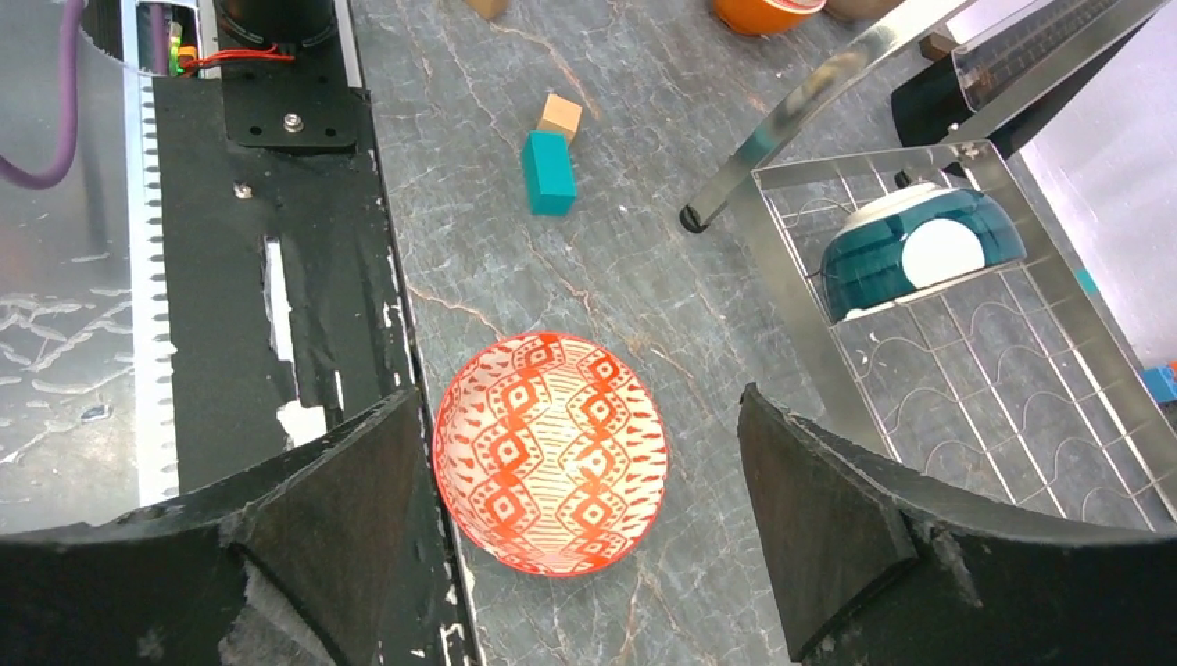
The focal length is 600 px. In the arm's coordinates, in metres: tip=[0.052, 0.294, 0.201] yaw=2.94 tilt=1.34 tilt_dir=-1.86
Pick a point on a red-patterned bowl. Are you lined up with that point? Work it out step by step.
Red-patterned bowl: at (550, 437)
Where the gripper would land, going straight down: (464, 505)
Offset right in the image: about 0.046 m
Offset up in the image: about 0.042 m
Image right, in the arm's axes = (cos(yaw), sin(yaw)) = (cos(2.94), sin(2.94)) = (-0.980, 0.200)
Image up, in the arm's axes = (-sin(yaw), cos(yaw)) = (-0.200, -0.980)
Move = offset right * image right + offset up * image up = 0.046 * (-0.980, 0.200) + 0.042 * (-0.200, -0.980) = (-0.053, -0.032) m
Goal = tip + move = (0.052, 0.294) + (-0.053, -0.032) = (-0.001, 0.262) m
Distance to move = sqrt((-0.053)^2 + (-0.032)^2) = 0.062 m
Lined up (within 0.02 m)? 0.062 >= 0.02, so no
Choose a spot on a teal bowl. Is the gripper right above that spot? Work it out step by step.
Teal bowl: at (929, 235)
Where the gripper would land, going straight down: (464, 505)
Offset right in the image: about 0.227 m
Offset up in the image: about 0.143 m
Image right, in the arm's axes = (cos(yaw), sin(yaw)) = (cos(2.94), sin(2.94)) = (-0.980, 0.200)
Image up, in the arm's axes = (-sin(yaw), cos(yaw)) = (-0.200, -0.980)
Move = offset right * image right + offset up * image up = 0.227 * (-0.980, 0.200) + 0.143 * (-0.200, -0.980) = (-0.251, -0.095) m
Goal = tip + move = (0.052, 0.294) + (-0.251, -0.095) = (-0.199, 0.199) m
Distance to move = sqrt((-0.251)^2 + (-0.095)^2) = 0.268 m
Lined up (within 0.02 m)? 0.268 >= 0.02, so no
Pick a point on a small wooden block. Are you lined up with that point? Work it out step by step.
Small wooden block: at (561, 111)
Where the gripper would land, going straight down: (464, 505)
Offset right in the image: about 0.043 m
Offset up in the image: about 0.266 m
Image right, in the arm's axes = (cos(yaw), sin(yaw)) = (cos(2.94), sin(2.94)) = (-0.980, 0.200)
Image up, in the arm's axes = (-sin(yaw), cos(yaw)) = (-0.200, -0.980)
Move = offset right * image right + offset up * image up = 0.043 * (-0.980, 0.200) + 0.266 * (-0.200, -0.980) = (-0.095, -0.252) m
Goal = tip + move = (0.052, 0.294) + (-0.095, -0.252) = (-0.043, 0.042) m
Distance to move = sqrt((-0.095)^2 + (-0.252)^2) = 0.269 m
Lined up (within 0.02 m)? 0.269 >= 0.02, so no
